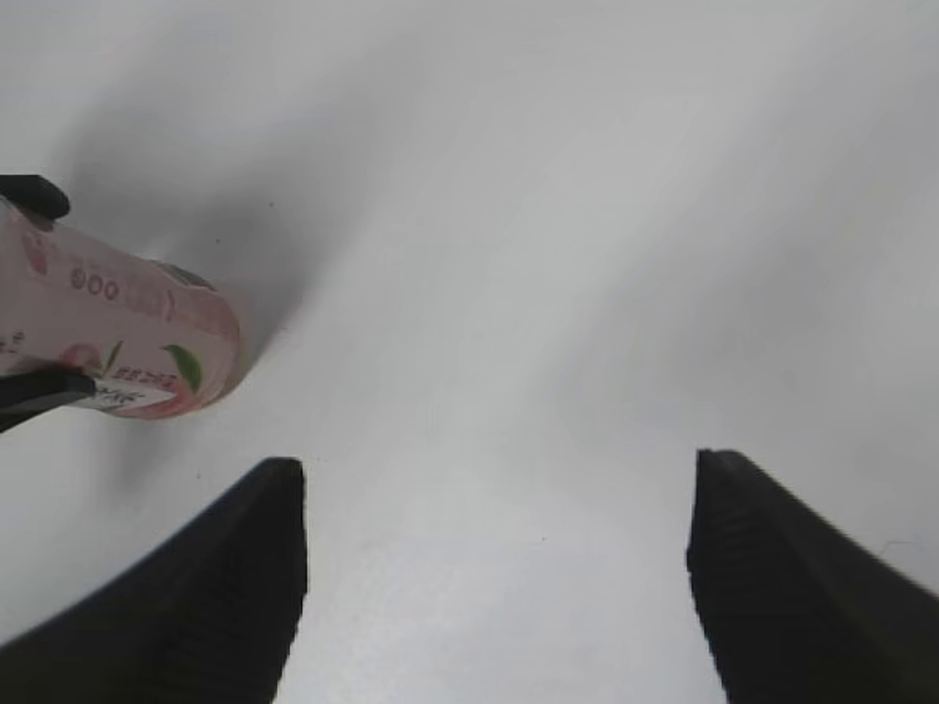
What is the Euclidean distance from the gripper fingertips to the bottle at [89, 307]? 175 mm
